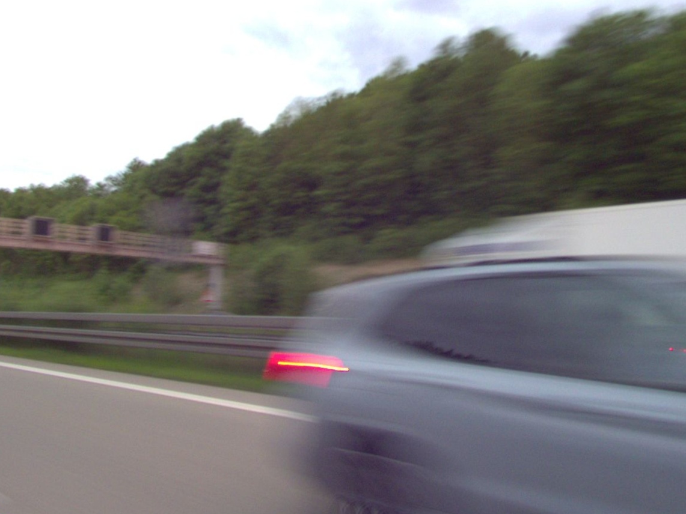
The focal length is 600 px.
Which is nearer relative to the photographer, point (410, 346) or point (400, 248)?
point (410, 346)

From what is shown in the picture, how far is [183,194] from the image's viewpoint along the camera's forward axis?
8069cm

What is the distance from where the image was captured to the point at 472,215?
50.9 metres

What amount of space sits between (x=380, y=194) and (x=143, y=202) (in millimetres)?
32545

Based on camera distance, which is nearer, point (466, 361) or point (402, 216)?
point (466, 361)

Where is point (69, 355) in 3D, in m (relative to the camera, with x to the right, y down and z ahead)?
(-7.20, 2.52, 15.78)

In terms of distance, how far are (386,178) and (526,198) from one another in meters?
13.8

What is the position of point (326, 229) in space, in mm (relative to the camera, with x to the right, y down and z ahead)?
(-1705, -2780, 63962)

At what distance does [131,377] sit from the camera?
11980 millimetres

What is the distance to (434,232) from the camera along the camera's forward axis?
50965mm

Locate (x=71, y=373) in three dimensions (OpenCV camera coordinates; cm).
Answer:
(-590, 247, 1301)

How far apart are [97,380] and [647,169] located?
1627 inches

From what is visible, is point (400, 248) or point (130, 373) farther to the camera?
point (400, 248)

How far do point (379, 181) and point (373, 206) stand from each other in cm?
698

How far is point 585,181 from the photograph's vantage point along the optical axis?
46.0 meters

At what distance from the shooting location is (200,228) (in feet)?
258

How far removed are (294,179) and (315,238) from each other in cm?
779

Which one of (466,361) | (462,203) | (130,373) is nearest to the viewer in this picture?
(466,361)

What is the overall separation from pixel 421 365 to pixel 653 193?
147ft

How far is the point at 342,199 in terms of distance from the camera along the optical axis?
5887 cm

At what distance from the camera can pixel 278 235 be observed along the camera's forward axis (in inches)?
2640

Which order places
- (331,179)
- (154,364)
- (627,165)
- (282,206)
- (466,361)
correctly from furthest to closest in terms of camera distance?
(282,206), (331,179), (627,165), (154,364), (466,361)

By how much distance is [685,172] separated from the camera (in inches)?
1724
